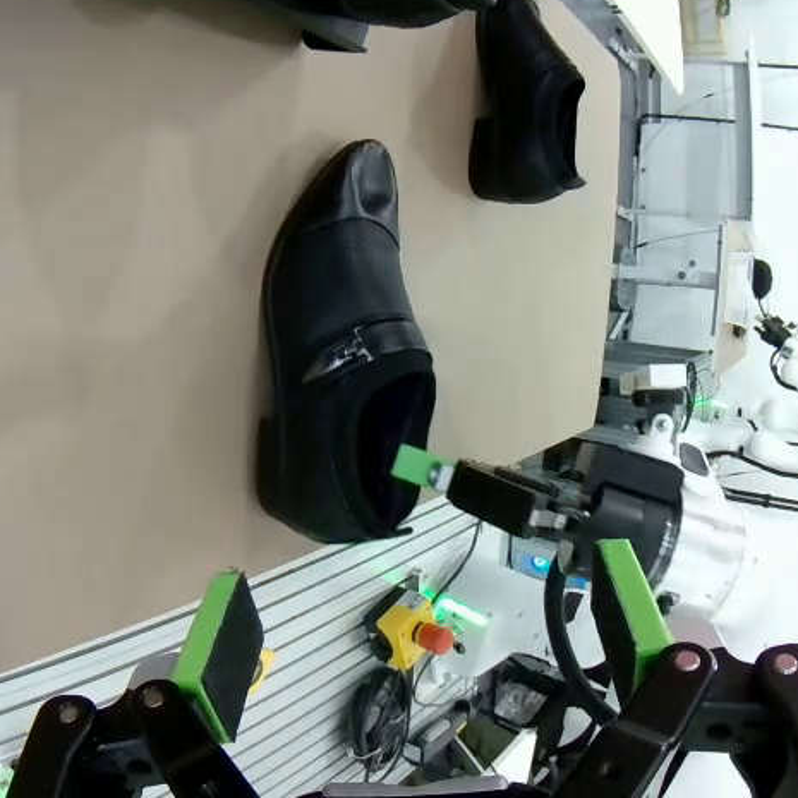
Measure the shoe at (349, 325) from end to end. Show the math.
Physical size ≈ 26.4 cm
Edges: (342, 542), (355, 142)
Apparent size = sqrt((355 - 342)^2 + (542 - 142)^2) = 400 px
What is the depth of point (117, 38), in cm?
26.7
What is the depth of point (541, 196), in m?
0.558
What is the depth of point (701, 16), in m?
3.390
